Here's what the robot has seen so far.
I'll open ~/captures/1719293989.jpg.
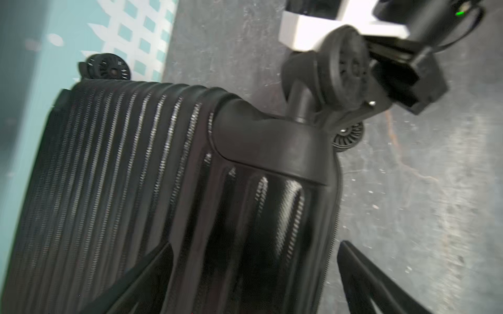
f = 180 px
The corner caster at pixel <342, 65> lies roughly 11.6 cm from the fingertips.
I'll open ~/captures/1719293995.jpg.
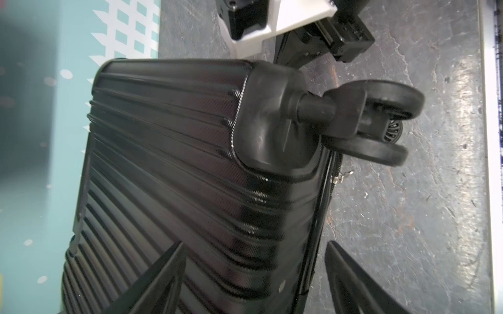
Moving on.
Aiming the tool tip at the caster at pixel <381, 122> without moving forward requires 8.2 cm to the right and 5.4 cm up.
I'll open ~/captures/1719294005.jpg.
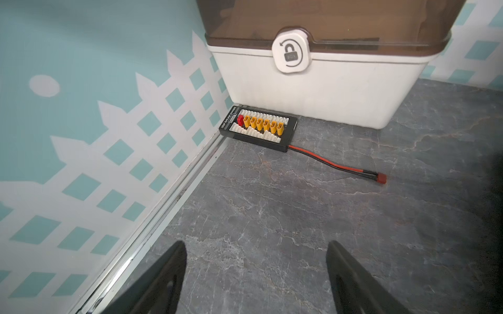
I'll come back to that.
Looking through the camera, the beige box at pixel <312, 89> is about 28.3 cm away.
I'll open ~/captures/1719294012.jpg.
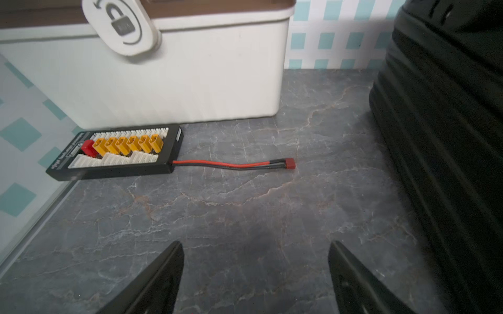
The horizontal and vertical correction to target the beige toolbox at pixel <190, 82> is 7.6 cm to the left and 6.4 cm up.
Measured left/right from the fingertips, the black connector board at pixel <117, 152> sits 17.0 cm to the left.
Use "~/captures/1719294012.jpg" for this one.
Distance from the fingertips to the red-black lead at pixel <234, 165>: 12.2 cm.
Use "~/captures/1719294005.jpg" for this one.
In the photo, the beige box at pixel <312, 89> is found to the right of the gripper.
